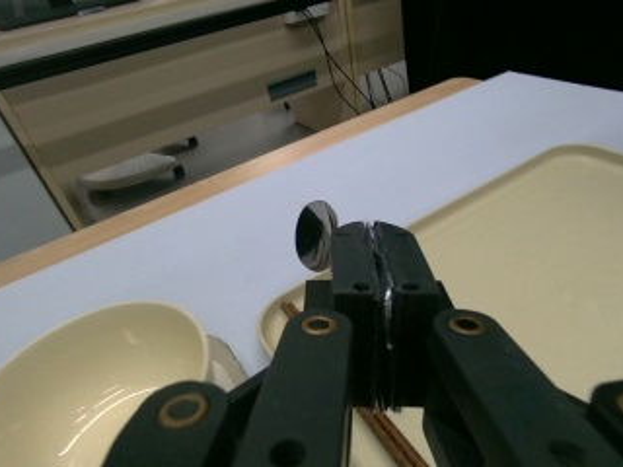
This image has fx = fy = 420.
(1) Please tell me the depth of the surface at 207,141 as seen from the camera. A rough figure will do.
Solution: about 7 feet
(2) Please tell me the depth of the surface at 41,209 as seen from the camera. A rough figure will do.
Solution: about 4 feet
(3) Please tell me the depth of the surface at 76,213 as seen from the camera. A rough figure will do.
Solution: about 5 feet
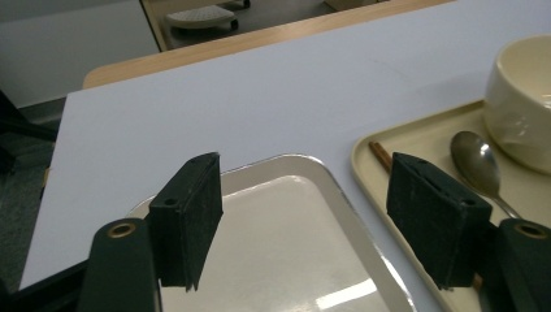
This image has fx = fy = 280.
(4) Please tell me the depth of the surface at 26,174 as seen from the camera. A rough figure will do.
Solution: about 4 feet
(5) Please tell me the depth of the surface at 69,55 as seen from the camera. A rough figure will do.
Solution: about 4 feet
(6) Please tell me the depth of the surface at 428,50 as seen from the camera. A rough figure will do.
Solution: about 1 foot
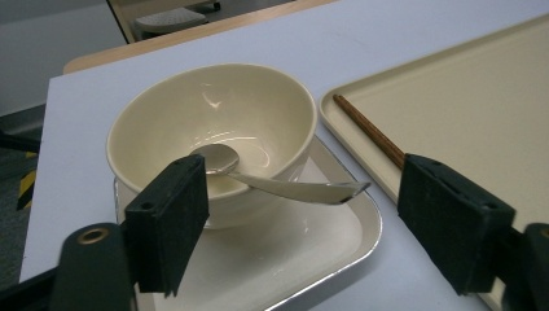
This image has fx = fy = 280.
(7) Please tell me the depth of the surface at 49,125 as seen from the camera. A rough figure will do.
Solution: about 1 foot
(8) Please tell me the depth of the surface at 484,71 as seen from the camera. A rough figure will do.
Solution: about 1 foot
